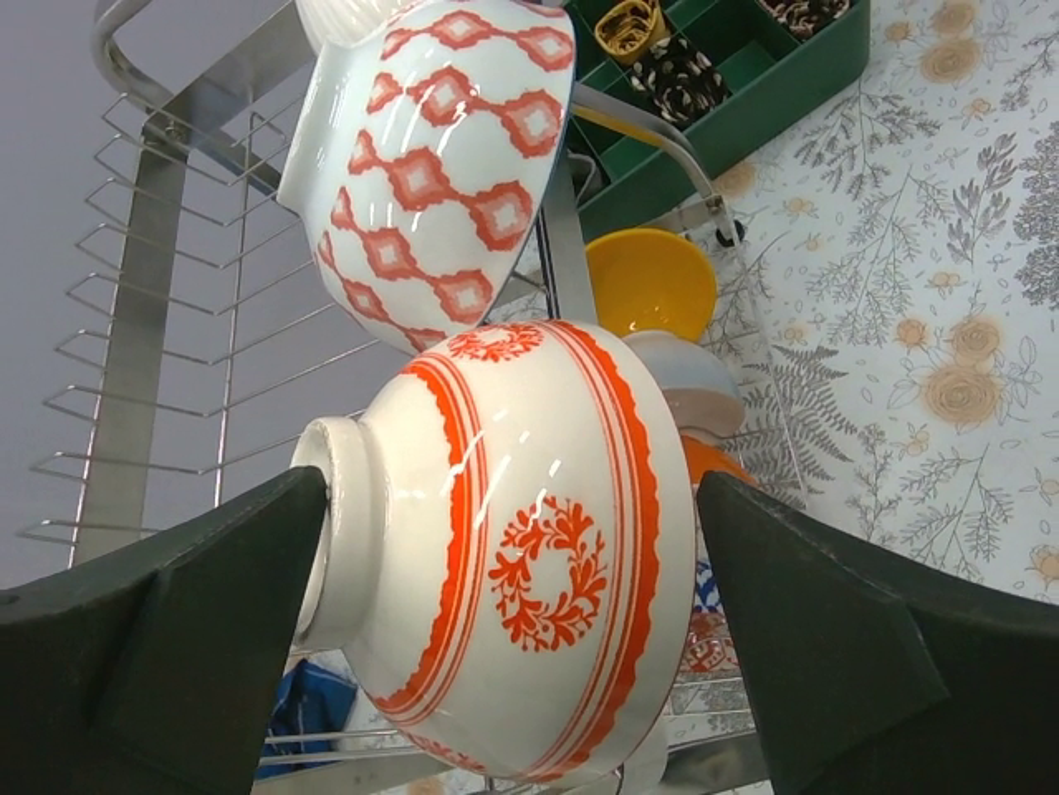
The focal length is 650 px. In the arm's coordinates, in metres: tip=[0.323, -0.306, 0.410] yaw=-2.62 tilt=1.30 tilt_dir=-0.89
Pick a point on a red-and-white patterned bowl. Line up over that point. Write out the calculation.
Red-and-white patterned bowl: at (427, 136)
Spot straight below the gripper: (510, 482)
Gap right in the picture ≈ -0.006 m
Gap up in the picture ≈ 0.078 m
Picture right, in the arm's axes = (cos(yaw), sin(yaw)) = (cos(-2.62), sin(-2.62)) = (-0.867, -0.498)
Picture up, in the arm's axes = (-sin(yaw), cos(yaw)) = (0.498, -0.867)
Move = gap right × picture right + gap up × picture up = -0.006 × (-0.867, -0.498) + 0.078 × (0.498, -0.867) = (0.044, -0.065) m
Goal = tip + move = (0.323, -0.306) + (0.044, -0.065) = (0.367, -0.371) m
Length of the move = √(0.044² + (-0.065)²) = 0.078 m
Lined up to begin with (within 0.02 m)? 0.078 ≥ 0.02, so no
